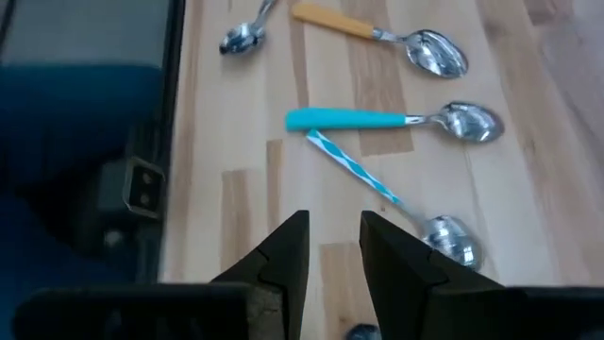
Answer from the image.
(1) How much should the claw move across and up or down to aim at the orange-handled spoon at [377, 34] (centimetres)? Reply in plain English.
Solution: Adjust 6.2 centimeters right and 7.7 centimeters up.
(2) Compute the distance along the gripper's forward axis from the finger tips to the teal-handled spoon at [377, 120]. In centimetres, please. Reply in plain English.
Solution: 17.7 centimeters along the approach axis.
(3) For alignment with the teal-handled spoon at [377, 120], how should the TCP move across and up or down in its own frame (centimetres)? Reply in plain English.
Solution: You'd go 5.4 centimeters right and 0.2 centimeters up.
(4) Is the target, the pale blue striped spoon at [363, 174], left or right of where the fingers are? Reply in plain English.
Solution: Right!
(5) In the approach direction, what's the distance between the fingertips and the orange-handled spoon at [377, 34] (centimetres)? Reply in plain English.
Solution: I'd say 23.9 centimeters.
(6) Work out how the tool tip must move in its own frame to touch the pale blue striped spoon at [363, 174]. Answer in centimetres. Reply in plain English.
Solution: Move 3.9 centimeters right, 3.9 centimeters down and 15.1 centimeters forward.
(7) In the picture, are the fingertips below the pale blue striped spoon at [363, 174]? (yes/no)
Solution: Yes.
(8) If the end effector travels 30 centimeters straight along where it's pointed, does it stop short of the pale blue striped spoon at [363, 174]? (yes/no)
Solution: no
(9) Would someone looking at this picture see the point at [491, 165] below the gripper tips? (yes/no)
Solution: No.
